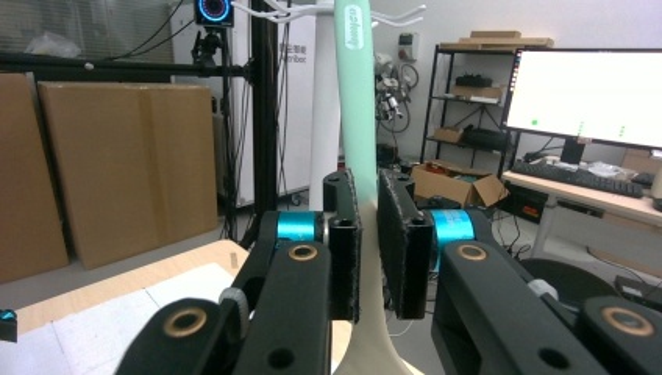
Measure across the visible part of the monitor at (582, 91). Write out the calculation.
Actual size ≈ 41.4 cm
Opposite edges: (582, 49), (582, 152)
Size in pixels = 152 − 49 = 103 px
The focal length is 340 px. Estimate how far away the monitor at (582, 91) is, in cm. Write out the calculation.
Depth = focal length × actual size ÷ size in pixels = 340 × 41.4 ÷ 103 = 136.7 cm
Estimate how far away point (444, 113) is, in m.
3.011
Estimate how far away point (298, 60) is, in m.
2.213
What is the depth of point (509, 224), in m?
2.355
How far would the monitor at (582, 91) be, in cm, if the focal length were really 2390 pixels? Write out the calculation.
Depth = focal length × actual size ÷ size in pixels = 2390 × 41.4 ÷ 103 = 960.6 cm
